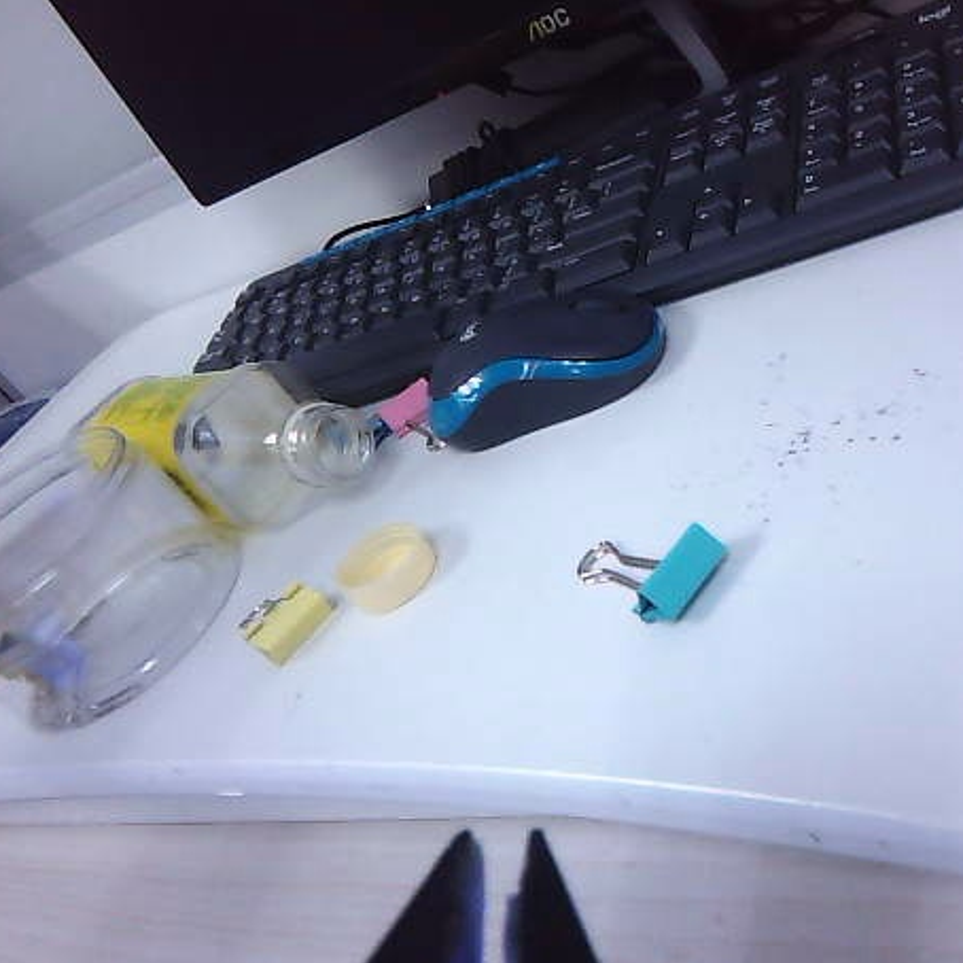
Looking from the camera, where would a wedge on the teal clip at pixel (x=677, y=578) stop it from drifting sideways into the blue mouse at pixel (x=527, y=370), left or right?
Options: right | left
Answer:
left
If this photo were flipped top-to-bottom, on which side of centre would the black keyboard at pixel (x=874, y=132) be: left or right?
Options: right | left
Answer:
right
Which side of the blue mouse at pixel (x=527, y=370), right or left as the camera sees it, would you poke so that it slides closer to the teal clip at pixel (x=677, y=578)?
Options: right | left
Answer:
left
